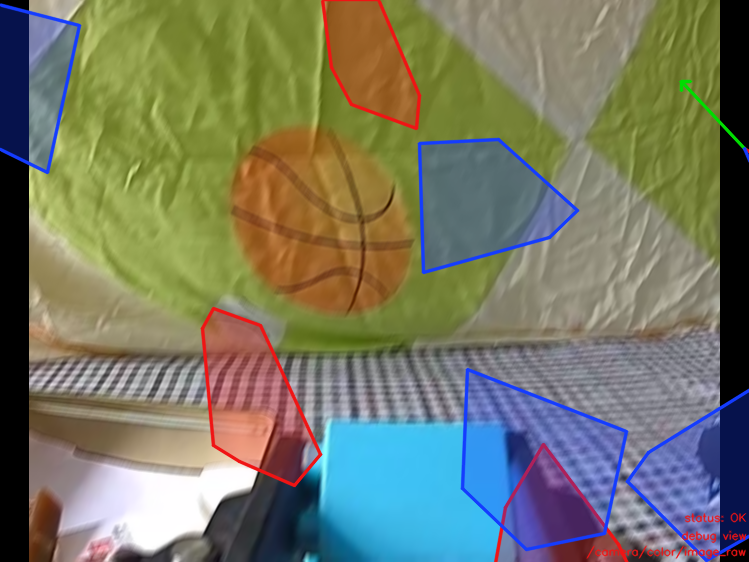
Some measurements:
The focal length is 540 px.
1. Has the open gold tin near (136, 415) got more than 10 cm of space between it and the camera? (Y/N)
Y.
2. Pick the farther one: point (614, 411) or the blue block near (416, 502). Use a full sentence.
For point (614, 411) versus the blue block near (416, 502), the deeper object is point (614, 411).
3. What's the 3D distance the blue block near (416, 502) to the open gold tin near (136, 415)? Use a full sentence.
The blue block near (416, 502) and the open gold tin near (136, 415) sit about 24.4 cm from each other.
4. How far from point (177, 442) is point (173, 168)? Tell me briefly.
The distance from point (173, 168) to point (177, 442) is 22.7 cm.
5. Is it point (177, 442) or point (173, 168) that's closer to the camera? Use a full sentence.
Of point (177, 442) and point (173, 168), nearest the camera position is point (177, 442).
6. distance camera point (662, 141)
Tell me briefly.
Along the camera's viewing axis, point (662, 141) is 49.0 cm out.
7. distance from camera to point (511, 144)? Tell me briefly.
The camera is separated from point (511, 144) by 45.9 cm.
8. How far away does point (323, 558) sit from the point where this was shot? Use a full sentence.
Relative to the camera, point (323, 558) sits at a depth of 8.7 cm.
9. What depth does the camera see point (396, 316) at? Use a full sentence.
As far as I can tell, point (396, 316) is 47.9 cm from the camera.
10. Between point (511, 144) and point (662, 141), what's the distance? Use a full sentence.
The real-world distance between point (511, 144) and point (662, 141) is approximately 18.3 cm.
